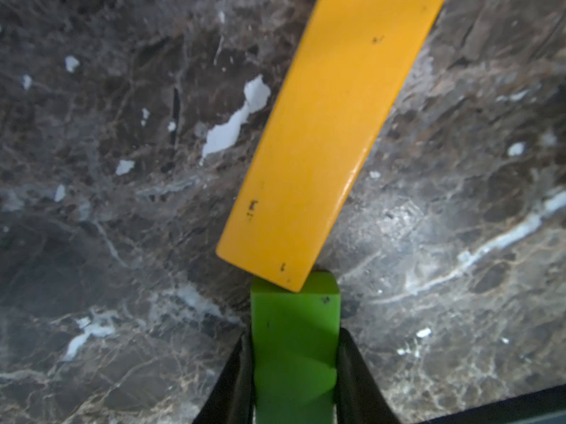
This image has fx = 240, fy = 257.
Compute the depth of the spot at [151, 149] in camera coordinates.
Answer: 83 millimeters.
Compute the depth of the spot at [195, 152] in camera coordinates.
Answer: 82 millimeters.
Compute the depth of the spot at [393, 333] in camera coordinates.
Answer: 96 millimeters.
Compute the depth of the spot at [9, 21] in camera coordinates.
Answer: 75 millimeters.
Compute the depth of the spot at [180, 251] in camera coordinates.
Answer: 91 millimeters.
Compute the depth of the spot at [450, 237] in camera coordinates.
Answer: 87 millimeters.
